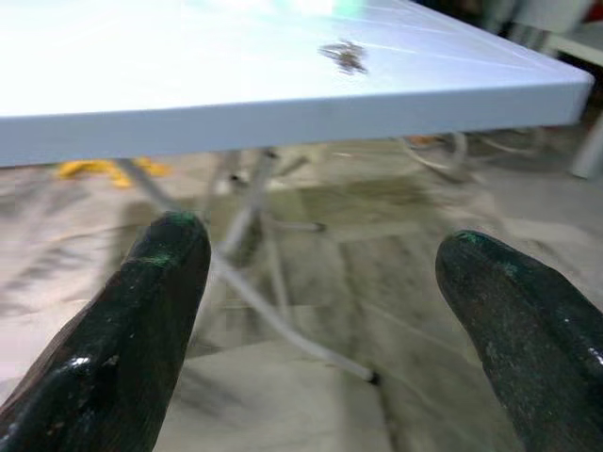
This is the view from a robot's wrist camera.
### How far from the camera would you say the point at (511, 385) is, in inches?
2.9 in

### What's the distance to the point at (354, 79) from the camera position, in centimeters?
31.7 cm

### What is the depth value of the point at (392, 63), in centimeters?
35.3 cm

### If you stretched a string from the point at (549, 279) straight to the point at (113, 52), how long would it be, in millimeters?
421 mm

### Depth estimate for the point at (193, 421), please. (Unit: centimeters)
81.7 cm

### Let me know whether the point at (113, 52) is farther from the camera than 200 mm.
yes

